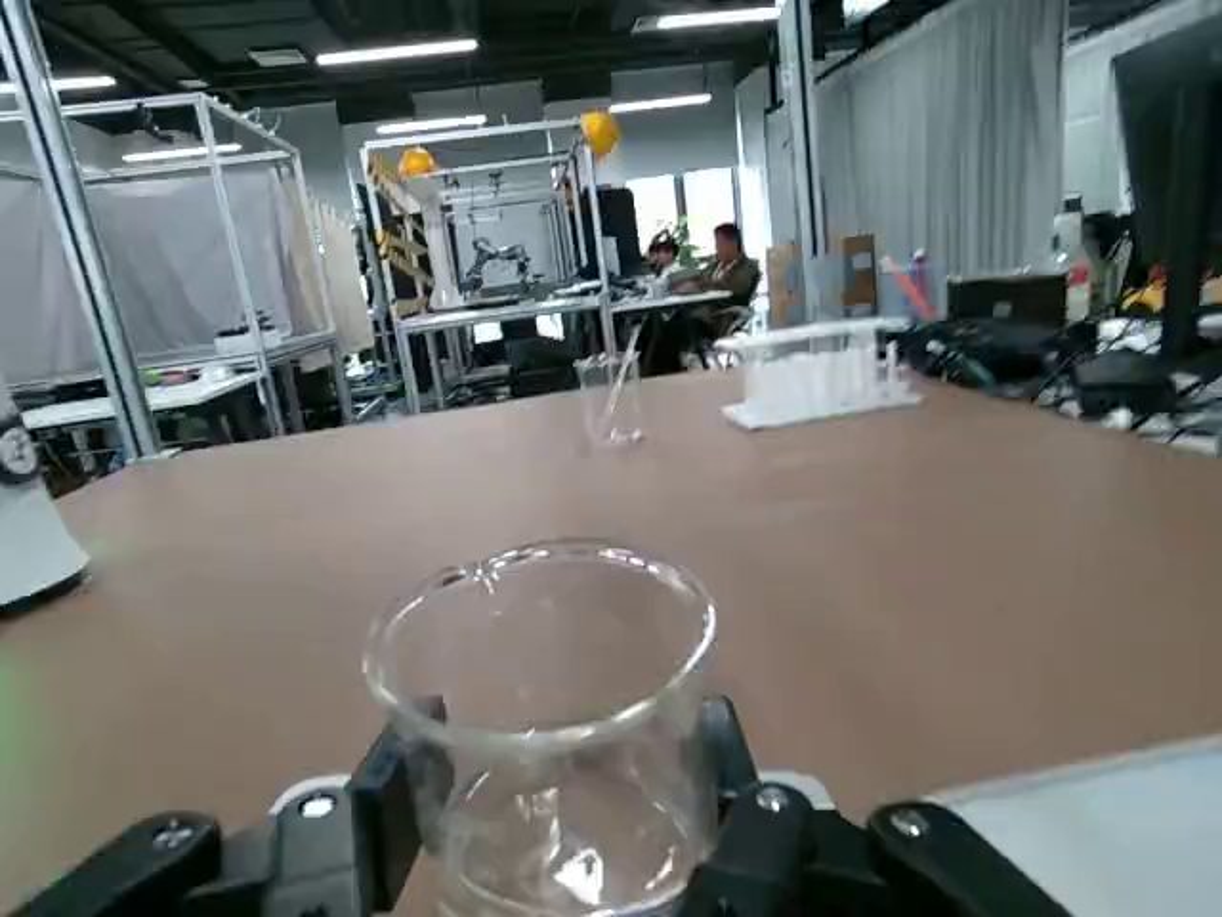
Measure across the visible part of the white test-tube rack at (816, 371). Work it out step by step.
True size: about 18.2 cm
Edges: (744, 383), (897, 358)
Size in the image = sqrt((897 - 744)^2 + (383 - 358)^2) = 155 px
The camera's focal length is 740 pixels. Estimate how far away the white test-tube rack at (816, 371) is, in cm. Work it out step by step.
Distance from the camera = focal length * true size / size in the image = 740 * 18.2 / 155 = 86.9 cm
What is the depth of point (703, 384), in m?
1.167
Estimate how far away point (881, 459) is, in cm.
68.4
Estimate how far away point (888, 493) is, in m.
0.589
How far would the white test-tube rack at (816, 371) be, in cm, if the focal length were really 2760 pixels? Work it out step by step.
Distance from the camera = focal length * true size / size in the image = 2760 * 18.2 / 155 = 324.1 cm
